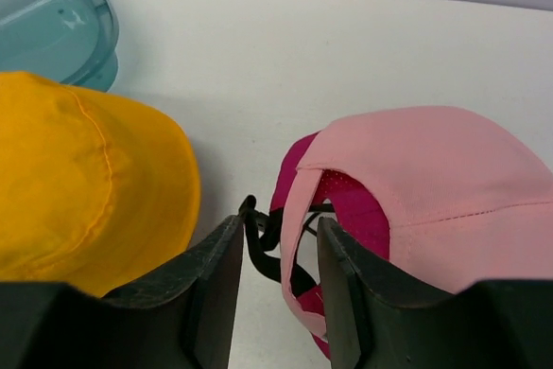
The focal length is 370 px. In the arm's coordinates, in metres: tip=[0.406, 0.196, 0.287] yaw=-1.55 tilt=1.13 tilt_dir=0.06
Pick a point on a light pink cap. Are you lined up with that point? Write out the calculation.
Light pink cap: at (475, 209)
Spot straight below the gripper: (283, 234)
Error right in the image ≈ 0.098 m
Error up in the image ≈ 0.009 m
Image right, in the arm's axes = (cos(yaw), sin(yaw)) = (cos(-1.55), sin(-1.55)) = (0.021, -1.000)
Image up, in the arm's axes = (-sin(yaw), cos(yaw)) = (1.000, 0.021)
Move = error right × image right + error up × image up = 0.098 × (0.021, -1.000) + 0.009 × (1.000, 0.021) = (0.011, -0.098) m
Target = tip + move = (0.406, 0.196) + (0.011, -0.098) = (0.417, 0.098) m
Distance to move = √(0.011² + (-0.098)²) = 0.099 m
Lined up (within 0.02 m)? 0.099 ≥ 0.02, so no
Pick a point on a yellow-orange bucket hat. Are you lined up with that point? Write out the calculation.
Yellow-orange bucket hat: at (89, 179)
Spot straight below the gripper: (283, 234)
Error right in the image ≈ -0.127 m
Error up in the image ≈ 0.036 m
Image right, in the arm's axes = (cos(yaw), sin(yaw)) = (cos(-1.55), sin(-1.55)) = (0.021, -1.000)
Image up, in the arm's axes = (-sin(yaw), cos(yaw)) = (1.000, 0.021)
Move = error right × image right + error up × image up = -0.127 × (0.021, -1.000) + 0.036 × (1.000, 0.021) = (0.033, 0.128) m
Target = tip + move = (0.406, 0.196) + (0.033, 0.128) = (0.439, 0.324) m
Distance to move = √(0.033² + 0.128²) = 0.132 m
Lined up (within 0.02 m)? 0.132 ≥ 0.02, so no
